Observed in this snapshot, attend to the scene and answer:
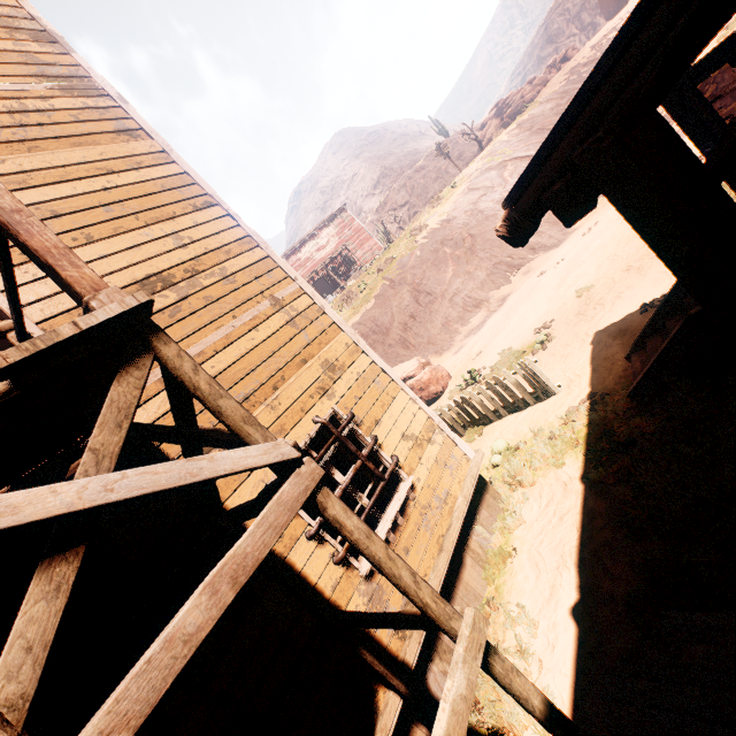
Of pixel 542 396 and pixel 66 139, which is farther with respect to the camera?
pixel 542 396

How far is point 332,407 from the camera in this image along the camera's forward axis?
4.97 meters

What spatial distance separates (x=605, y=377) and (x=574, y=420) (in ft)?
3.67

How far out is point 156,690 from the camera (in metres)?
1.44

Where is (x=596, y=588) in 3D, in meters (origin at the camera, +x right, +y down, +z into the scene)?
(2.51, 2.42, 4.04)

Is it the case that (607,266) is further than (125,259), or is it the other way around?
(607,266)

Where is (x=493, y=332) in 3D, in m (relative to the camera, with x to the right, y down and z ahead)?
(5.04, -1.40, 14.73)

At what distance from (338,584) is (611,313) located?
826cm

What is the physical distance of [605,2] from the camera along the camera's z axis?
40156 mm

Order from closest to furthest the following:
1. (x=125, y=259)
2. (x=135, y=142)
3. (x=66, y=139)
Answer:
(x=125, y=259), (x=66, y=139), (x=135, y=142)

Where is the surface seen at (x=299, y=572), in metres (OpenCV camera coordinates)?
(-0.71, 2.11, 3.81)

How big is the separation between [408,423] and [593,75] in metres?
4.57

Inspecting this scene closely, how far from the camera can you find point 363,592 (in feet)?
13.4

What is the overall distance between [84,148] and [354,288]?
24.6 metres

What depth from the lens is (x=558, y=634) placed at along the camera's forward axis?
396cm

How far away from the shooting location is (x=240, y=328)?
480 cm

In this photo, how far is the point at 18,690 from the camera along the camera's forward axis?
1294 millimetres

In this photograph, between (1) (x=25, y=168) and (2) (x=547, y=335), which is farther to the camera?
(2) (x=547, y=335)

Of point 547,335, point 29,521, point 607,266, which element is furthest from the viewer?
point 607,266

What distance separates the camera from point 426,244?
2236 centimetres

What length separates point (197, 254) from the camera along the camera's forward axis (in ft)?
16.2

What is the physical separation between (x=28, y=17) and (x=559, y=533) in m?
10.3

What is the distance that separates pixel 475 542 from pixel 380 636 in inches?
82.8
